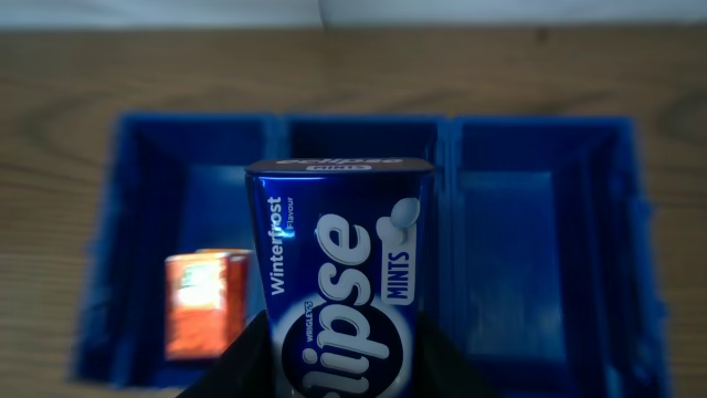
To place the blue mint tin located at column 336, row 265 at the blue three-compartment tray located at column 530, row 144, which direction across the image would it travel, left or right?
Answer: right
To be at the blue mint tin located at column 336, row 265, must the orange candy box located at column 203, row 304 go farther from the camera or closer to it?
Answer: closer
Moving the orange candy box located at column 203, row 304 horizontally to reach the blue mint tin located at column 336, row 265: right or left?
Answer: right
